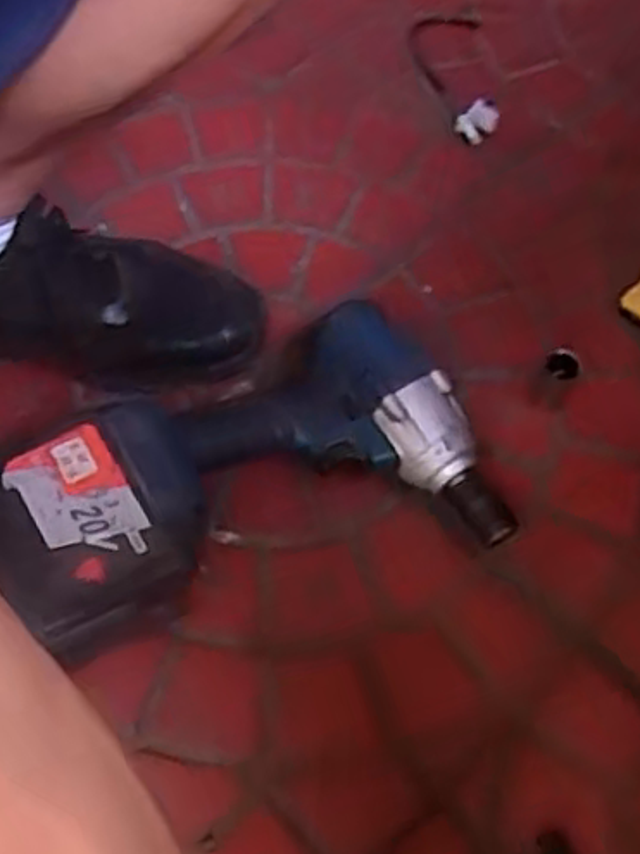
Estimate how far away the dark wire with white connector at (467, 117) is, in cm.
80.2
